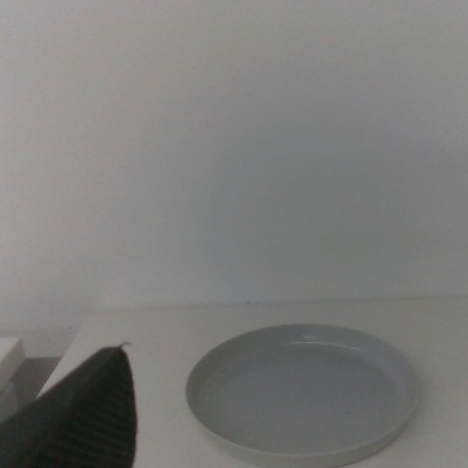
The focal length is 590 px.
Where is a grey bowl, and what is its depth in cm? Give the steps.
Location: (300, 393)
Edges: (186, 395), (417, 395)
Apparent span = 417 - 186 = 231 px
Physical span ≈ 18.0 cm
Depth = focal length * physical span / apparent span = 590 * 18.0 / 231 = 46.0 cm
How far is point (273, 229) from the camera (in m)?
0.626
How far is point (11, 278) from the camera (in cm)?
63.4
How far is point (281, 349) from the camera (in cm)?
54.7
